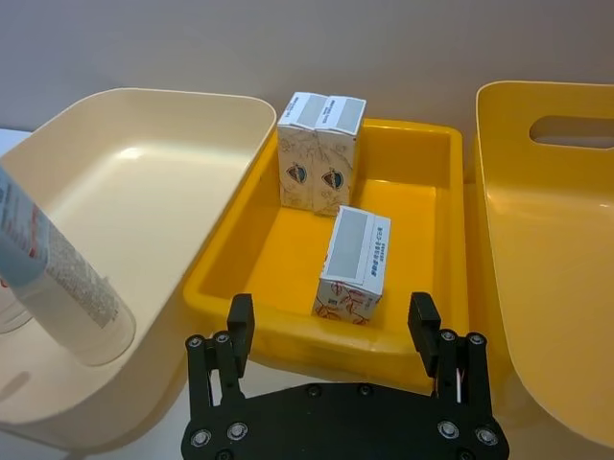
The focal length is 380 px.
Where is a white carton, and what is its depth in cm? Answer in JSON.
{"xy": [350, 287], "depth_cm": 20.4}
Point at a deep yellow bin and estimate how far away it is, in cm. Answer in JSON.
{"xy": [265, 251], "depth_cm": 35.6}
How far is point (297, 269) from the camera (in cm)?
34.1
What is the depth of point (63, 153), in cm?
42.4
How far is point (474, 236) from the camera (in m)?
0.250
